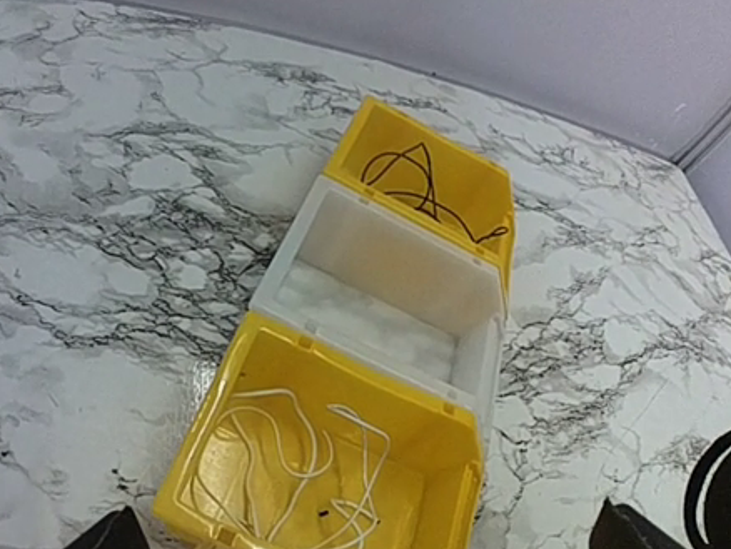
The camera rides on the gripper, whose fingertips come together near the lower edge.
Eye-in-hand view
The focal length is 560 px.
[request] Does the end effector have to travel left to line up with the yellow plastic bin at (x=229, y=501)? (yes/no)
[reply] Yes.
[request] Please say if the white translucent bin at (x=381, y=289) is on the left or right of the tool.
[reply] right
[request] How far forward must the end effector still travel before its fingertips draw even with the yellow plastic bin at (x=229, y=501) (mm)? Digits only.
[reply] 147
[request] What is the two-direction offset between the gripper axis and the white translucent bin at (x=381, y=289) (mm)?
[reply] right 11, then down 113
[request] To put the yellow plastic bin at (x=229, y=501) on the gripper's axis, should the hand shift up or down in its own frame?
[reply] down
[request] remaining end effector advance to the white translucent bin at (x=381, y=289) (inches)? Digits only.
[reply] 12.3
